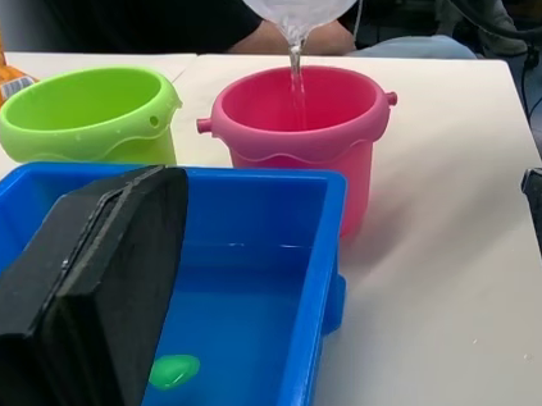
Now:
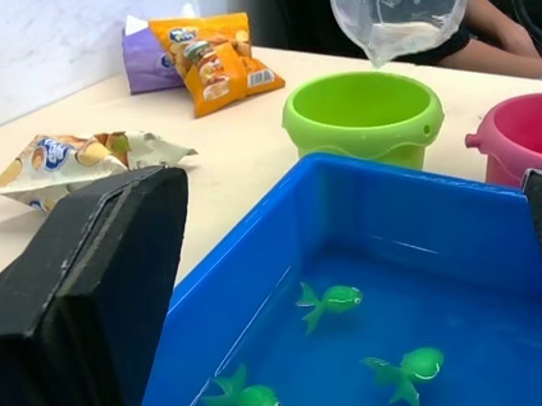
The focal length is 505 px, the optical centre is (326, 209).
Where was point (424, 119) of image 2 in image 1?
[150, 110]
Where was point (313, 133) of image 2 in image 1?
[27, 142]
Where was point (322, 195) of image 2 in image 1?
[45, 207]
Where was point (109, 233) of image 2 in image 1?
on the gripper
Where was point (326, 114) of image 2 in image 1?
[61, 118]
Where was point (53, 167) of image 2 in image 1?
out of view
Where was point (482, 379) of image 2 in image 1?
[218, 365]
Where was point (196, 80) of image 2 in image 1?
out of view
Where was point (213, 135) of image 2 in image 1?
out of view
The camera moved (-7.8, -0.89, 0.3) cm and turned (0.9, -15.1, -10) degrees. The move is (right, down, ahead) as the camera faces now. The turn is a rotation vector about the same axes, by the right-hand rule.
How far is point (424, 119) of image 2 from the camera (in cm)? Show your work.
Match in image 1: (150, 110)
Lens distortion: small
With the camera's turn undone = (150, 110) rotated by (-0.9, 15.1, 10) degrees = (307, 107)
Shift in x = 307 − 424 = -117 px
Pixels from centre = 307 − 326 = -19 px
Depth = (focal length × move right − pixels from centre × move ahead) ÷ shift = (505 × (-7.8) − (-19) × 0.3) ÷ (-117) = (-3939 − (-5.7)) ÷ (-117) = -3933.3 ÷ (-117) = 33.6 cm
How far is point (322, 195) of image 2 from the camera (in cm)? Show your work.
Match in image 1: (45, 207)
Lens distortion: small
With the camera's turn undone = (45, 207) rotated by (-0.9, 15.1, 10) degrees = (203, 182)
Shift in x = 203 − 322 = -119 px
Pixels from centre = 203 − 326 = -123 px
Depth = (focal length × move right − pixels from centre × move ahead) ÷ shift = (505 × (-7.8) − (-123) × 0.3) ÷ (-119) = (-3939 − (-36.9)) ÷ (-119) = -3902.1 ÷ (-119) = 32.8 cm
